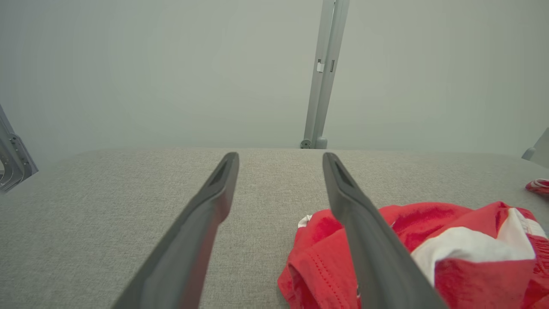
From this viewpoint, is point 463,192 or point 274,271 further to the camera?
point 463,192

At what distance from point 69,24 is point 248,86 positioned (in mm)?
495

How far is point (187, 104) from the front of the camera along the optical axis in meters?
0.65

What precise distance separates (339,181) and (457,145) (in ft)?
3.27

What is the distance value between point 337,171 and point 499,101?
3.327ft

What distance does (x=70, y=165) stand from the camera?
33.8 cm

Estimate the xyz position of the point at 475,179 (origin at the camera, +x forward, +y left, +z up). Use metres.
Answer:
(0.361, -0.352, -0.059)

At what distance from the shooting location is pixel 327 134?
0.75 meters

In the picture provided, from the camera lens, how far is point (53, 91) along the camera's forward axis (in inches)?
23.32

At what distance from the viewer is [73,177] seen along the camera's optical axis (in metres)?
0.30

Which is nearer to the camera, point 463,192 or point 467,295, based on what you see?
point 467,295

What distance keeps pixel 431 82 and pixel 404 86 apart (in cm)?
9.0

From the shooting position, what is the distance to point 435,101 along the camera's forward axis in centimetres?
70.9

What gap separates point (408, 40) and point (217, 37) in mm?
549

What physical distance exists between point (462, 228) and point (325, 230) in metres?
0.11

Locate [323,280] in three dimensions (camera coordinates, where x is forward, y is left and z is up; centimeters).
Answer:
(13.3, -3.0, -8.7)

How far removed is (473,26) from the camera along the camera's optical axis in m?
0.60

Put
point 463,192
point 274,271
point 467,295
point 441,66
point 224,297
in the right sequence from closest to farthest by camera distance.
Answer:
1. point 467,295
2. point 224,297
3. point 274,271
4. point 463,192
5. point 441,66

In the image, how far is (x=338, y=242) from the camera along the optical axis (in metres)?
0.15

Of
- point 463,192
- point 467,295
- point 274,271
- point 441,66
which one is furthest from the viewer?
point 441,66

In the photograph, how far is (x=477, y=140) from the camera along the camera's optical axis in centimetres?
80.3

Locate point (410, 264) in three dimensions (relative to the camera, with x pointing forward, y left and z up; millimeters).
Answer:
(57, -37, -33)
